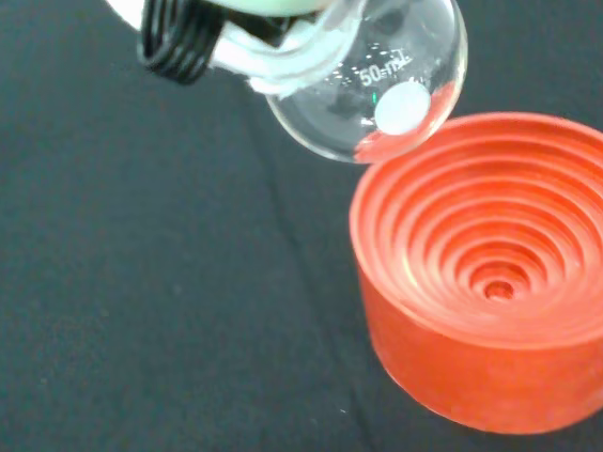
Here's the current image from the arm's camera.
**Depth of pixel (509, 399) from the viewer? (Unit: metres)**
0.195 m

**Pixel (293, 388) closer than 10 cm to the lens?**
nope

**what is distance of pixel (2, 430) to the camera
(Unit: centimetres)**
23.8 cm

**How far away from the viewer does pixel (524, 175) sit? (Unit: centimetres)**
23.0 cm

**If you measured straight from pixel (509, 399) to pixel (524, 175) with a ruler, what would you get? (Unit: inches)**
3.1 in

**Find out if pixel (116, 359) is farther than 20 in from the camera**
nope

